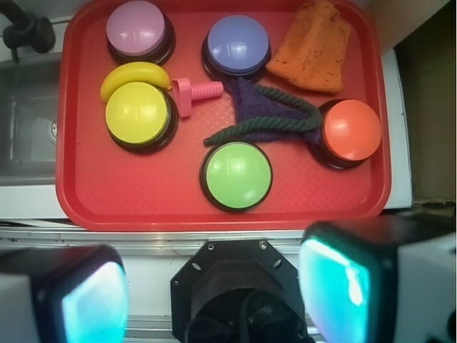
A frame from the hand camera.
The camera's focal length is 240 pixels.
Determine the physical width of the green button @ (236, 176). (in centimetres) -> 8.3
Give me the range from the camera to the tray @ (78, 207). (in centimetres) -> 29.8
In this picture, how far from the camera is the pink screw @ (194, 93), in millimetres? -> 278
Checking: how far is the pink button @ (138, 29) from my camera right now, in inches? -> 10.9
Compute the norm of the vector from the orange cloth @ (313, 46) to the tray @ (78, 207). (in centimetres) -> 34.8
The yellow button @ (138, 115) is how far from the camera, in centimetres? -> 27.0
